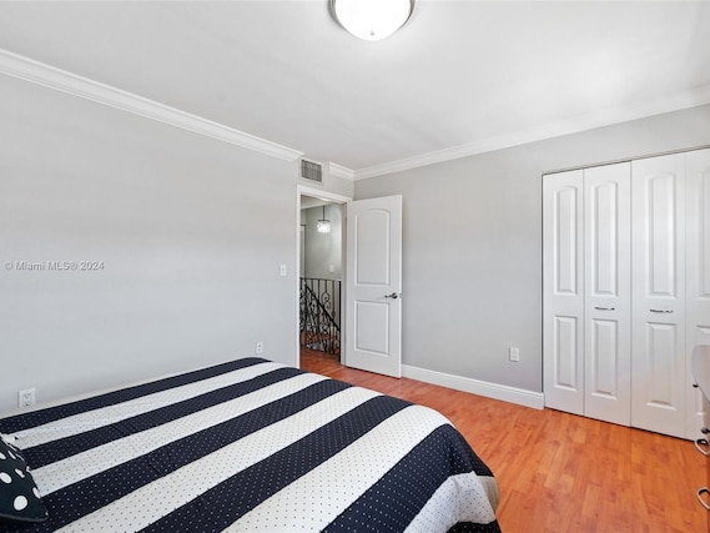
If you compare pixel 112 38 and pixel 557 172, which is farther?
pixel 557 172

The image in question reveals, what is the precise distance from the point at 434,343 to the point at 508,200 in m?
1.61

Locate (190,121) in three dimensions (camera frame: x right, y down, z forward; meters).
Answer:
(-1.33, -1.17, 2.69)

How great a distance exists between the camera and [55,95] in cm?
207

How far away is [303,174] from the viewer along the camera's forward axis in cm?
368

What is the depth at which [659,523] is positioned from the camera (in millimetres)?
1693

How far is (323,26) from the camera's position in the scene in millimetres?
1697

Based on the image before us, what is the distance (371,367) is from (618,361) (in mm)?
2323

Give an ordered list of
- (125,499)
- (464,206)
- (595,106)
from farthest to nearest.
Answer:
(464,206) > (595,106) > (125,499)

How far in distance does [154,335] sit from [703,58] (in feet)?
13.0

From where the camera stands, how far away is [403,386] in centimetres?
356

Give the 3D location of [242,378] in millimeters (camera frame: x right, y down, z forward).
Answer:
(-643, 640, 1908)

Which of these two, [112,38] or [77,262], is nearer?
[112,38]

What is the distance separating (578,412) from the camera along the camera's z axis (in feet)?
9.37

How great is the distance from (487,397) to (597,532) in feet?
5.39

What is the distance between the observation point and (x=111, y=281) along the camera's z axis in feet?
7.54

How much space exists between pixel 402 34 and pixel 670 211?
2263 millimetres

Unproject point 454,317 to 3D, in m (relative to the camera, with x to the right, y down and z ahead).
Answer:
(1.01, 0.52, 3.50)

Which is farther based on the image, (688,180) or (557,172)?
(557,172)

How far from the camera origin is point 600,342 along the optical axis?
2.76m

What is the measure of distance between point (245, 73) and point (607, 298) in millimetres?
3103

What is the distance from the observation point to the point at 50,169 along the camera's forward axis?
205cm

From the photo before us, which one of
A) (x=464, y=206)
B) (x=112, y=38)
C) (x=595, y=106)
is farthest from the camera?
(x=464, y=206)
